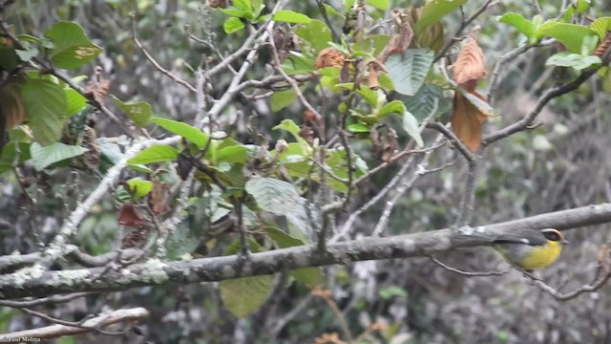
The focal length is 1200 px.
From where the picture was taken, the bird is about 1.70 m away.
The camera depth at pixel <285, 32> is 1.87 m.
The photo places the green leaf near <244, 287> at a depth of 1.80 m.
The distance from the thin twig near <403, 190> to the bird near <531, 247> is 0.24 m.
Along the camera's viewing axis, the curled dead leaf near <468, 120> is 1.64 m out.
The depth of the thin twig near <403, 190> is 1.86 m.
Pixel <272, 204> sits 1.58 m from the camera.
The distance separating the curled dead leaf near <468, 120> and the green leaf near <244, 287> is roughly 0.43 m.
